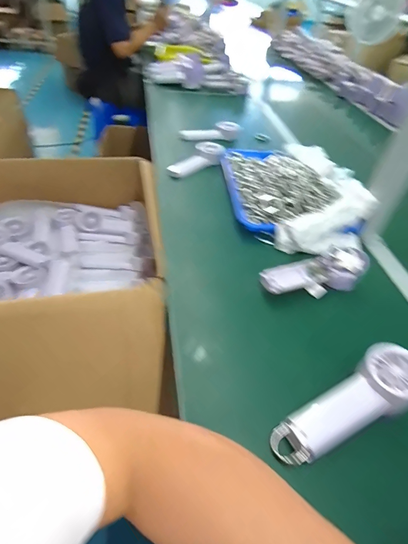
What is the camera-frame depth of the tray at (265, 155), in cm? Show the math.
Edge pixels: (237, 221), (364, 222)
Physical span across the view ≈ 28.7 cm
Span in the image = √((364 − 237)² + (222 − 221)²) = 127 px
Focal length ≈ 330 px
Distance = focal length × physical span / span in the image = 330 × 28.7 / 127 = 74.6 cm
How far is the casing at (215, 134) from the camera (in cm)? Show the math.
Edge pixels: (179, 131), (240, 131)
Physical span across the view ≈ 18.5 cm
Span in the image = 240 − 179 = 61 px
Distance = focal length × physical span / span in the image = 330 × 18.5 / 61 = 100.1 cm
